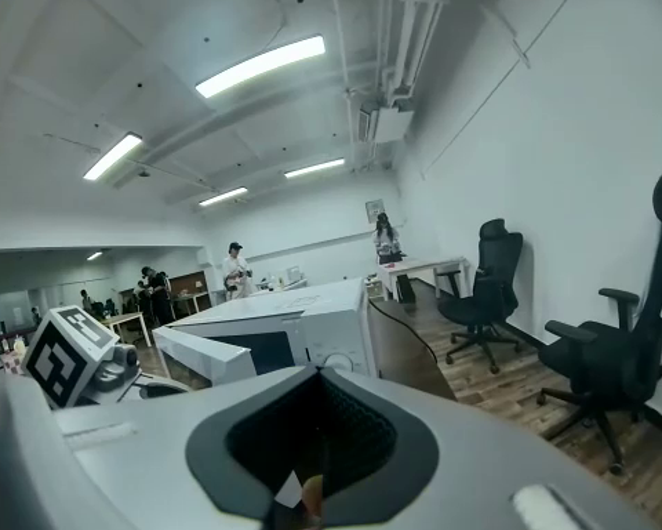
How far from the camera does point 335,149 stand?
408.2cm

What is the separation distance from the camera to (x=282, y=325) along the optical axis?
327 millimetres

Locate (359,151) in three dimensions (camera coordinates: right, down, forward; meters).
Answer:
(0.630, -2.483, 4.233)

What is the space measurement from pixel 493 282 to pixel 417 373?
1.416 meters

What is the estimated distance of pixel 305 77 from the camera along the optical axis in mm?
2211

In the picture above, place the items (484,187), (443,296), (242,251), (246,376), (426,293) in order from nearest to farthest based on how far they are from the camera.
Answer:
(246,376) < (484,187) < (443,296) < (426,293) < (242,251)

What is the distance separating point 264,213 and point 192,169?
83.10 inches

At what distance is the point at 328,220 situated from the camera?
17.219 ft

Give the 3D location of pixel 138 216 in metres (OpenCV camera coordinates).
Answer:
(-4.211, -1.095, 3.516)

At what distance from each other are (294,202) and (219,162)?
2.072 meters

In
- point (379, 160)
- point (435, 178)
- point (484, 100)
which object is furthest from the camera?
point (379, 160)

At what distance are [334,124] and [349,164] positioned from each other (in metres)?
1.418

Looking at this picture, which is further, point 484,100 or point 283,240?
point 283,240

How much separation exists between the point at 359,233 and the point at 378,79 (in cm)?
345.6

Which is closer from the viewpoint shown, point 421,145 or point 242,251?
point 421,145

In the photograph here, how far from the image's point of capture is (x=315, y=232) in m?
5.307

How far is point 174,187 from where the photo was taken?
13.231ft

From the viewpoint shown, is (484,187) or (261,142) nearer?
(484,187)

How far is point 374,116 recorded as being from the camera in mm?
2654

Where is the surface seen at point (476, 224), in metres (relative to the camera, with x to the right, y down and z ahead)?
(1.651, -0.462, 2.097)

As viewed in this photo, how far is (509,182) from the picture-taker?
1.417 meters

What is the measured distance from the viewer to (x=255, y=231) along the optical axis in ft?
17.766

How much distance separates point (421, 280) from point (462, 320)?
3.428 meters
